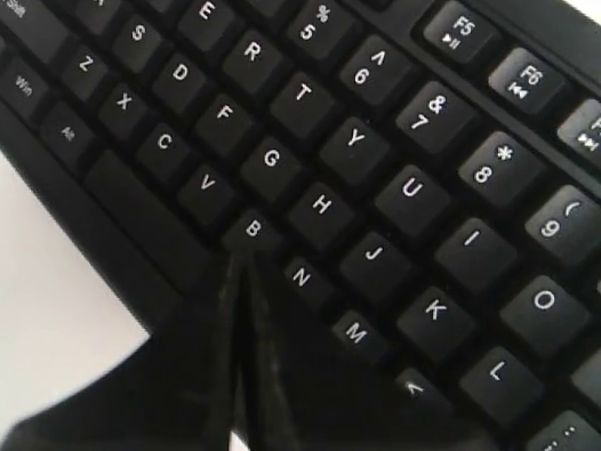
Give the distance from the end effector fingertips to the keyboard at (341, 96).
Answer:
Around 6.7 centimetres
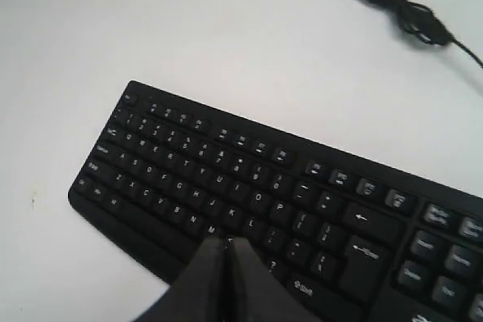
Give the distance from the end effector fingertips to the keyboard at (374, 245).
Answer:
Around 16.4 centimetres
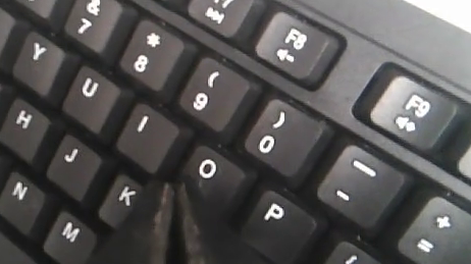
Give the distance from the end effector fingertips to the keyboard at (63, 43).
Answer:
Around 6.3 centimetres
